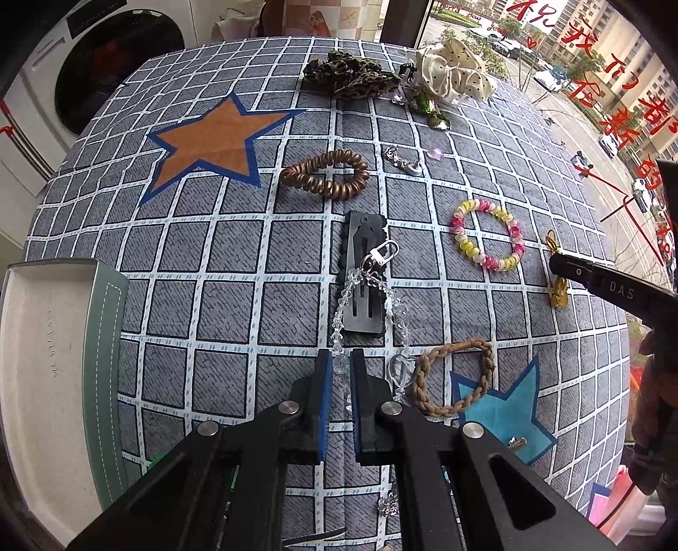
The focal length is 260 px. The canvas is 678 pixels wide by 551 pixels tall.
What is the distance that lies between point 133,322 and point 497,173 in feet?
1.12

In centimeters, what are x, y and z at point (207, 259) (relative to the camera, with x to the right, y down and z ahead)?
(-8.8, -2.0, 15.4)

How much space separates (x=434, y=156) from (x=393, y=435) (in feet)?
0.74

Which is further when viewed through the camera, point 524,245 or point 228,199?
point 524,245

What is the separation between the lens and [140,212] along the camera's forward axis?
158 mm

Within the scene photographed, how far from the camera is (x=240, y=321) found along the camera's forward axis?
0.479ft

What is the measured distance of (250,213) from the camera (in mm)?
167

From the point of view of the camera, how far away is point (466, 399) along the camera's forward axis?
0.14 meters

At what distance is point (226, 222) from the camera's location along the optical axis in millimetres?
163

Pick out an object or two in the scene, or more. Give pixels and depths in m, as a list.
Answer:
- black hair clip (363, 276): 0.158 m

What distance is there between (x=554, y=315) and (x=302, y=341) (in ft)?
0.70

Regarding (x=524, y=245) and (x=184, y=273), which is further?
(x=524, y=245)

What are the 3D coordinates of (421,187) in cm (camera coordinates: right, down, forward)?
(6.3, -8.2, 19.0)

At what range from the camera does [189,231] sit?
15.8cm

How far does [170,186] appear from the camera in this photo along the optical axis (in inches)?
6.64

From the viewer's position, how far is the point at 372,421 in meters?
0.08

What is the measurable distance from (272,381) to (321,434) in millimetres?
77

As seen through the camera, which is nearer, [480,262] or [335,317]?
[335,317]
